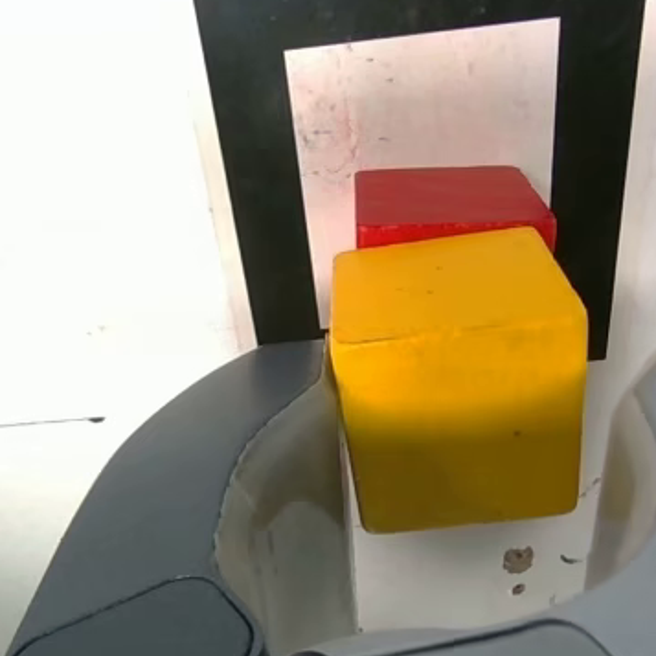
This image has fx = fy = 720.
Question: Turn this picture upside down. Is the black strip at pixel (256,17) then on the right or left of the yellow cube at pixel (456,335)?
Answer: right

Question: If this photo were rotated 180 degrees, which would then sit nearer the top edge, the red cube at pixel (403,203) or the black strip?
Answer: the red cube

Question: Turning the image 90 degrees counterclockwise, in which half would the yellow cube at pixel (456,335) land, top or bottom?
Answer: top

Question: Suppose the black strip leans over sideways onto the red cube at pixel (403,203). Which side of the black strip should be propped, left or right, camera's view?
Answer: right

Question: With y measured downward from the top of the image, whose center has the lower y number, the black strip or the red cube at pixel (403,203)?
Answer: the black strip

